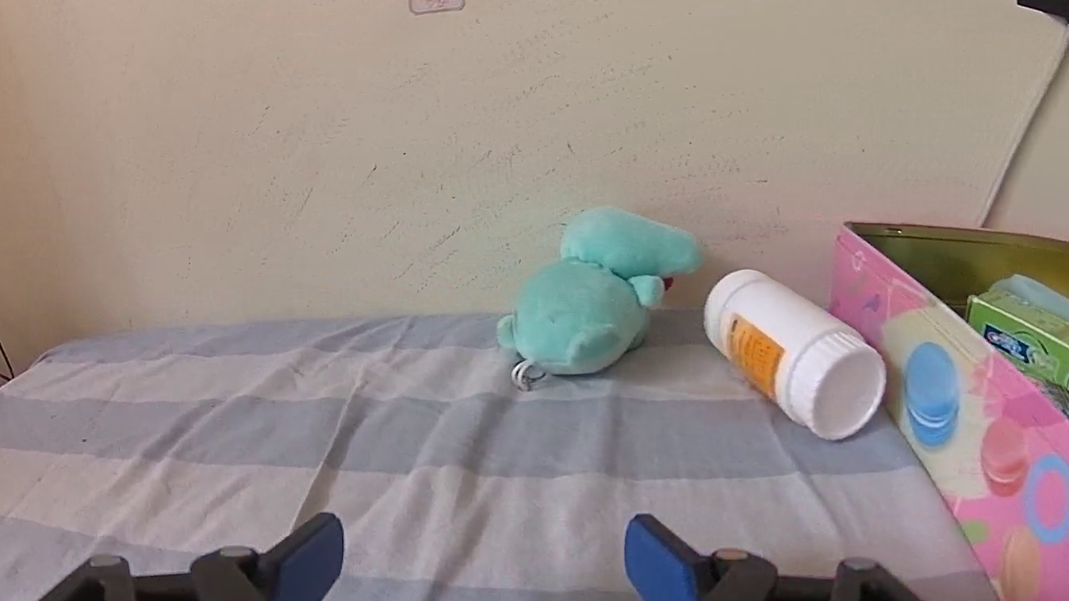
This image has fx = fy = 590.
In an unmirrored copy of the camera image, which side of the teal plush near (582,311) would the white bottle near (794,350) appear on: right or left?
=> Right
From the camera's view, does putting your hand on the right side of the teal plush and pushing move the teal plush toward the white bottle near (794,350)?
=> No
